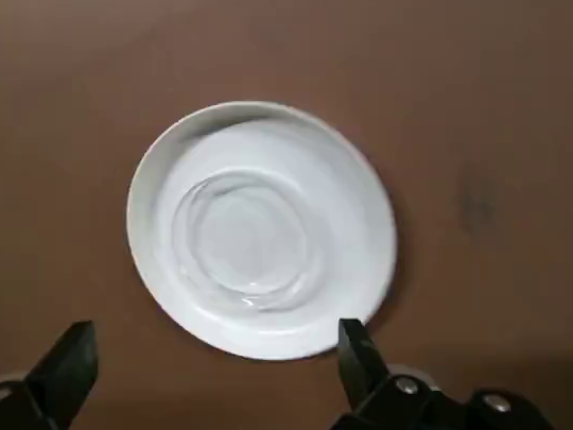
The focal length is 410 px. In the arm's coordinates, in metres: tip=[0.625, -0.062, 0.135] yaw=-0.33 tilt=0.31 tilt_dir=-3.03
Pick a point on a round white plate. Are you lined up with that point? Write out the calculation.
Round white plate: at (261, 224)
Where the gripper would land: (285, 214)
Offset right in the image: about -0.017 m
Offset up in the image: about -0.009 m
Image right, in the arm's axes = (cos(yaw), sin(yaw)) = (cos(-0.33), sin(-0.33)) = (0.946, -0.324)
Image up, in the arm's axes = (-sin(yaw), cos(yaw)) = (0.324, 0.946)
Move = offset right * image right + offset up * image up = -0.017 * (0.946, -0.324) + (-0.009) * (0.324, 0.946) = (-0.019, -0.003) m
Goal = tip + move = (0.625, -0.062) + (-0.019, -0.003) = (0.606, -0.065) m
Length of the move = sqrt((-0.019)^2 + (-0.003)^2) = 0.019 m
Lined up (within 0.02 m)? 0.019 < 0.02, so yes
